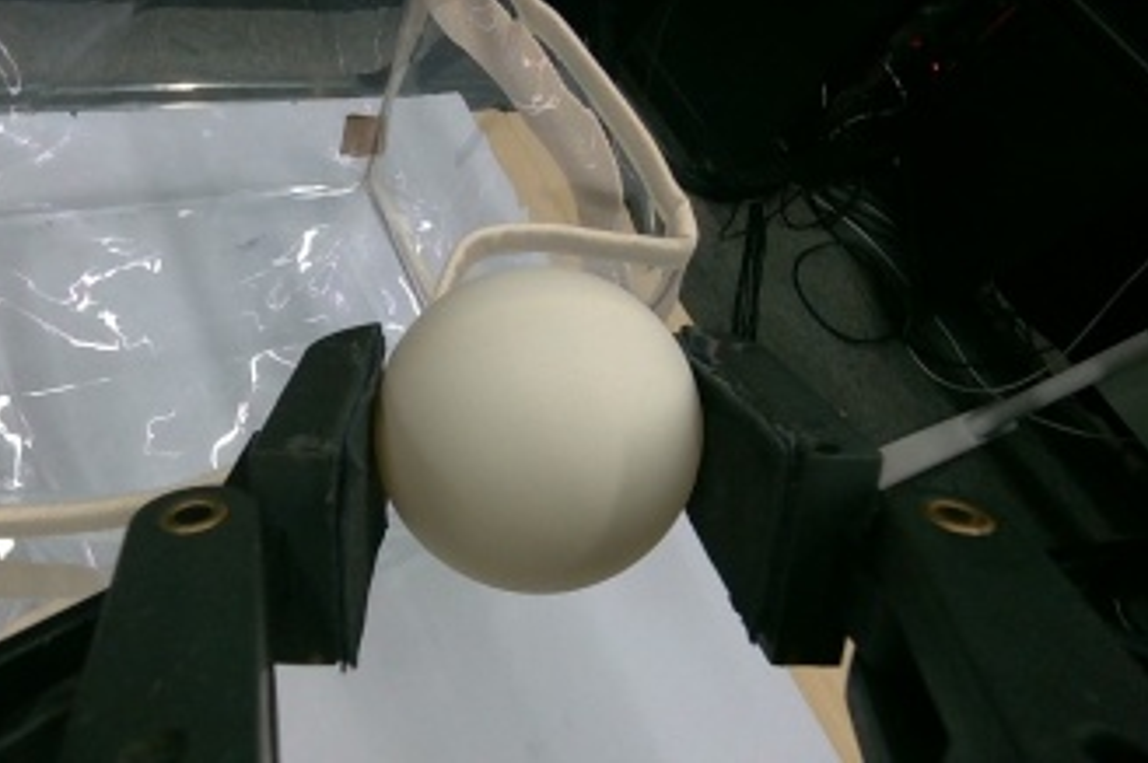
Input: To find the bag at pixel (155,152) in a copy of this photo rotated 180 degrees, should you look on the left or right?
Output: right
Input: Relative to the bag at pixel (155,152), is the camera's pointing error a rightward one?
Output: yes
